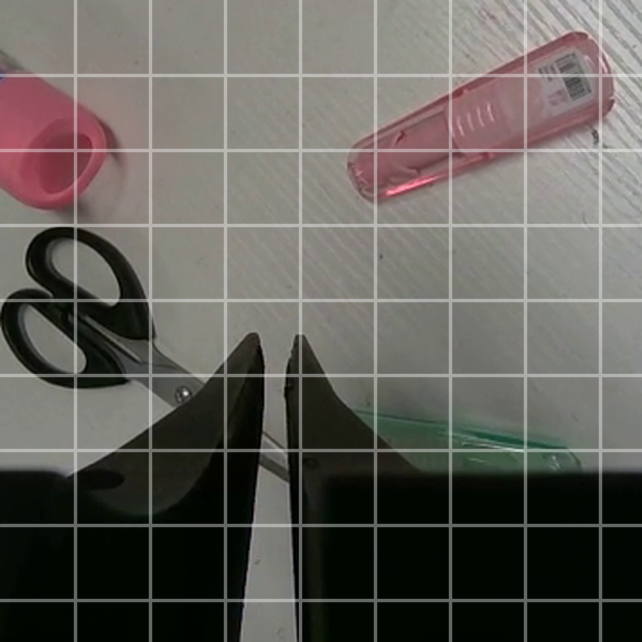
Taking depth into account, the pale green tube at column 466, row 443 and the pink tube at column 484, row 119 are 11 centimetres apart.
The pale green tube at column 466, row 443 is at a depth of 23 centimetres.
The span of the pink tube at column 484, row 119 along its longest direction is 9 centimetres.
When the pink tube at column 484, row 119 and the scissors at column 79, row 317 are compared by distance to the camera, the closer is the pink tube.
